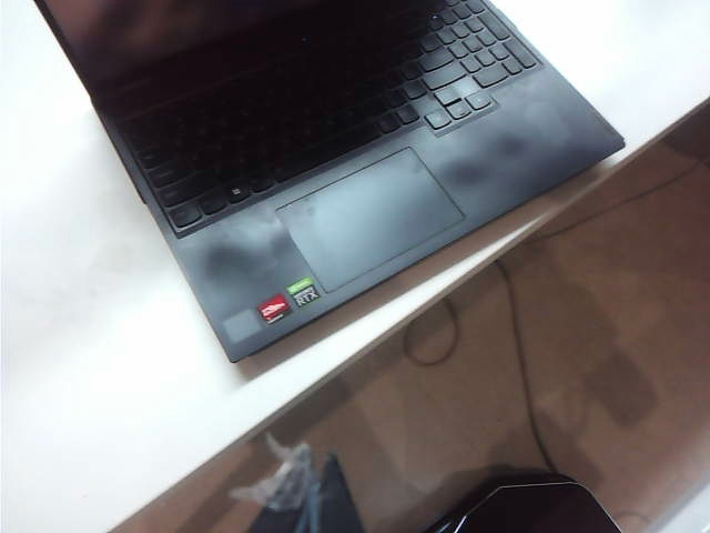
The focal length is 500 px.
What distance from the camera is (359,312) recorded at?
358 mm

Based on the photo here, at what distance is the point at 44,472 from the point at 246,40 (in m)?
0.347

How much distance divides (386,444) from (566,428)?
0.392m

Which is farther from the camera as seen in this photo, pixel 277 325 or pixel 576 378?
pixel 576 378

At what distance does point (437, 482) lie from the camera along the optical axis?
3.367 ft

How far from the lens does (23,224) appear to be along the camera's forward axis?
0.371 meters

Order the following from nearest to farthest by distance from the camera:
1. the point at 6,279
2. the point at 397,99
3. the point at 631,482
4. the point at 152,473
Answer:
1. the point at 152,473
2. the point at 6,279
3. the point at 397,99
4. the point at 631,482

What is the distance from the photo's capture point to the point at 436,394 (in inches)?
43.30

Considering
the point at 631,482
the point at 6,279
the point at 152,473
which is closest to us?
the point at 152,473

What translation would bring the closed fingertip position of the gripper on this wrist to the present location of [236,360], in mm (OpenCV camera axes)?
(-72, 21, 227)

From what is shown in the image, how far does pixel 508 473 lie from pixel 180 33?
994mm

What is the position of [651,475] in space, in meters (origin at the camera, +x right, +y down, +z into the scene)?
(0.604, 0.437, 1.063)

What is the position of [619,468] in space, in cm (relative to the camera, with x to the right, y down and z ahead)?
(53.7, 42.1, 106.5)

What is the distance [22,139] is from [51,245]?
10.5cm

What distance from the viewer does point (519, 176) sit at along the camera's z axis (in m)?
0.396

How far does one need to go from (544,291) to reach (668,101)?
80.5cm

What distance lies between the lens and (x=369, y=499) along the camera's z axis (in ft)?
3.292

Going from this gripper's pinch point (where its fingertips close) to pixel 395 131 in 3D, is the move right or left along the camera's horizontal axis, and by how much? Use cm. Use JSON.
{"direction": "right", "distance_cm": 3.4}

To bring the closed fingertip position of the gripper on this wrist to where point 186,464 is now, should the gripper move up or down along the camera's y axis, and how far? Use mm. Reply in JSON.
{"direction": "down", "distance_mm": 83}

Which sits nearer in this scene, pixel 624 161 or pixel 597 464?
pixel 624 161

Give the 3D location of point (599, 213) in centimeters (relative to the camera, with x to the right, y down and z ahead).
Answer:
(61.7, -14.2, 132.8)

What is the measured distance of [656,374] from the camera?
1.157 metres

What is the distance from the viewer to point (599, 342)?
117.9 cm

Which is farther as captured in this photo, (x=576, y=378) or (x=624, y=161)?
(x=576, y=378)

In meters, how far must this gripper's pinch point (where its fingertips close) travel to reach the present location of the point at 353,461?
1.001

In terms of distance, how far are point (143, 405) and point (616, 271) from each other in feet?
3.988

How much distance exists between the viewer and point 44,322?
1.121 feet
